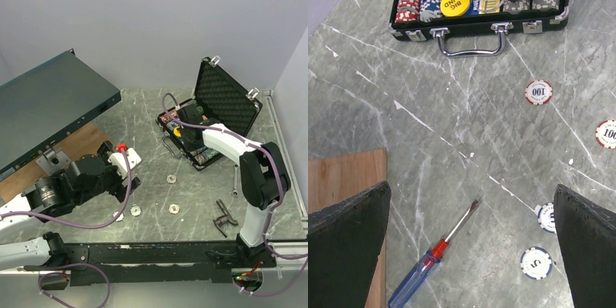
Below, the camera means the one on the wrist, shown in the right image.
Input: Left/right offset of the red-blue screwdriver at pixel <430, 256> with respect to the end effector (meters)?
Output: 0.066 m to the left
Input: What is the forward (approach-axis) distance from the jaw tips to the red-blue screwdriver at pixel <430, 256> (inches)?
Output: 1.9 in
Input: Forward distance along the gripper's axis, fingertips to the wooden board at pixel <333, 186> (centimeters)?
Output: 16.5 cm
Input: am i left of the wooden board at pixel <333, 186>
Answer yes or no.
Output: no
